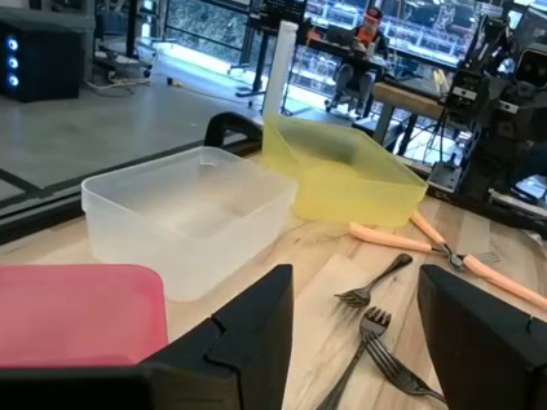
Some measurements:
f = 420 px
How far away does the point at column 175, row 36 sit from the point where this was shot in millimeters? No need to be exact. Spell it out. -> five thousand one hundred seventy-nine millimetres
between the point at column 14, row 10 and the point at column 383, row 340 which is further from camera -> the point at column 14, row 10
Assess if the point at column 7, row 270 is at a larger distance from the camera than the point at column 62, row 34. -> no
Compute the depth of the point at column 304, row 263 in camera coordinates. I need it in millimeters. No need to be exact. Spell it out. -> four hundred forty-two millimetres
Guess how far the point at column 102, row 289 is from the lens. I need it in millimeters. No need to be exact. Spell it out. -> two hundred sixty-three millimetres
